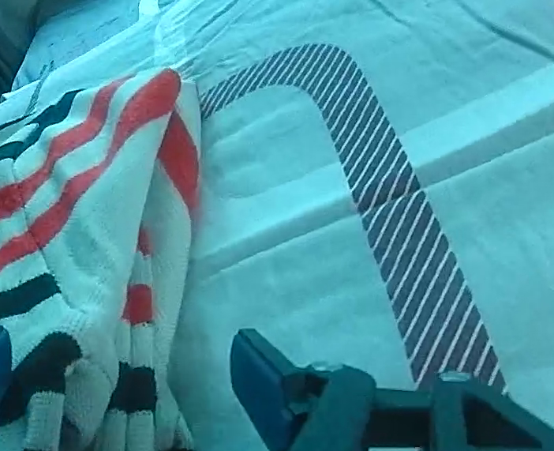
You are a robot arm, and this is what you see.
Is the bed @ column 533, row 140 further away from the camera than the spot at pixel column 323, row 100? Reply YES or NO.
NO
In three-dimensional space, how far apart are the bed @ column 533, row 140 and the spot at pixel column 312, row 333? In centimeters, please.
9.9
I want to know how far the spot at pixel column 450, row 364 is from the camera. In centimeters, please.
15.7
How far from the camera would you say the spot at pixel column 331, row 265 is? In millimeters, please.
201
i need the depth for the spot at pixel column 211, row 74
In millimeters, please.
315
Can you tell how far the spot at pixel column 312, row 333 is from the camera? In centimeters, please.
18.8
